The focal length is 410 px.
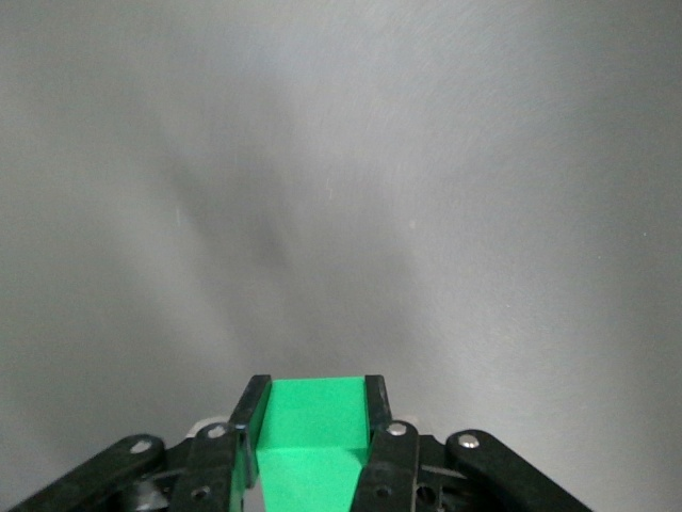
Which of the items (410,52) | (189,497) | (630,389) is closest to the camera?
(189,497)

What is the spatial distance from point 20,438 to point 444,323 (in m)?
0.292

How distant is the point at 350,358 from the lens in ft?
0.835

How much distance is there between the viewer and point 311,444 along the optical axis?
0.123 metres

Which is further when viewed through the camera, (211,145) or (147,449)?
(211,145)

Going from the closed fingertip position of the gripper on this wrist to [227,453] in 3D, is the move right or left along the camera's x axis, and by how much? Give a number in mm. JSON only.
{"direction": "left", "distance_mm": 19}

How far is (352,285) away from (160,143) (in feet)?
0.432

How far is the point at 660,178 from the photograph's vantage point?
0.714 ft

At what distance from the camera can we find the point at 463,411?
0.863 feet

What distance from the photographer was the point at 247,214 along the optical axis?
0.763 feet

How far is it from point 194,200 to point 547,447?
0.271 meters

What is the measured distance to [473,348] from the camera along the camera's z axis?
0.250m

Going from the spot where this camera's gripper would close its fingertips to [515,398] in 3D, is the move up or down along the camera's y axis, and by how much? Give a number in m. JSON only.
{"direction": "down", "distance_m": 0.025}

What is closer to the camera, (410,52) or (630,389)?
(410,52)

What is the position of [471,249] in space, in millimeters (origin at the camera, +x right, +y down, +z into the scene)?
(72, -6, 232)

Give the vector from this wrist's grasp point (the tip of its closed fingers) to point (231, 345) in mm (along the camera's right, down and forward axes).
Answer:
(-59, -10, 90)

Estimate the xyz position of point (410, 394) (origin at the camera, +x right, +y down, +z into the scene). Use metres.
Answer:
(0.042, 0.084, 0.260)

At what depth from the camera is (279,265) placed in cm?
23.9

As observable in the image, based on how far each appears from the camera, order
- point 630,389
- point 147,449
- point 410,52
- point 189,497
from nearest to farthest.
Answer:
1. point 189,497
2. point 147,449
3. point 410,52
4. point 630,389

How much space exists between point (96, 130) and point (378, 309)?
185mm

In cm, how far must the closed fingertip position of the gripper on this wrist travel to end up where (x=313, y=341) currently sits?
8.9

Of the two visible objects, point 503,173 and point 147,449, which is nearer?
point 147,449

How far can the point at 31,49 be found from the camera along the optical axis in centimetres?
21.1

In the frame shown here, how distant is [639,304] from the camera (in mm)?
238

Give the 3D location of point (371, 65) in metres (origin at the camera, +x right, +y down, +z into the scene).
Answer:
(0.014, -0.098, 0.207)

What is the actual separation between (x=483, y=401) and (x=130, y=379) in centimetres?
22.5

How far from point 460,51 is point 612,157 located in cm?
9.7
